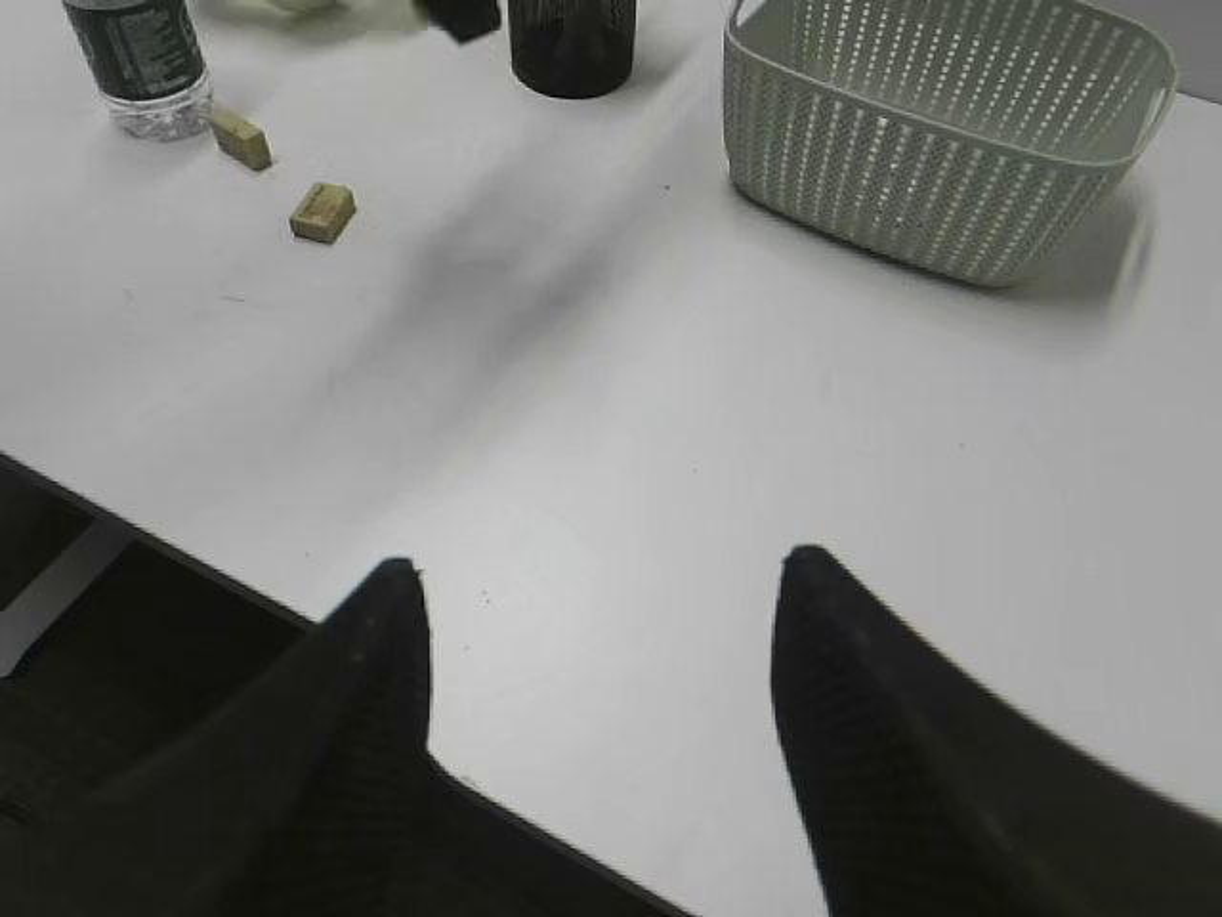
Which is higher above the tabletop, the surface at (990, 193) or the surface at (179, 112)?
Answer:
the surface at (990, 193)
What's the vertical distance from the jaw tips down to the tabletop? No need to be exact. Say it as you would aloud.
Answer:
twenty-two centimetres
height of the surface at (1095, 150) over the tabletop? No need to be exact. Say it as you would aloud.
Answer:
three centimetres
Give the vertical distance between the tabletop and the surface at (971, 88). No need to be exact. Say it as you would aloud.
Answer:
three centimetres
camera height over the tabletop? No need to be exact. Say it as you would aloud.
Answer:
thirty-three centimetres
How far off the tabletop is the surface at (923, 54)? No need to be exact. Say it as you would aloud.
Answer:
four centimetres
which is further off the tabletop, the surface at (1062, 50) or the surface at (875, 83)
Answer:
the surface at (1062, 50)
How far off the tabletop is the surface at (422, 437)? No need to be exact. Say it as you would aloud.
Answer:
zero centimetres
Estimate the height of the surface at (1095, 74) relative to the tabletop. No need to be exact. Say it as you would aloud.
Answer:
six centimetres
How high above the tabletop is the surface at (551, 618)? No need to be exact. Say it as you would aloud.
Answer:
zero centimetres
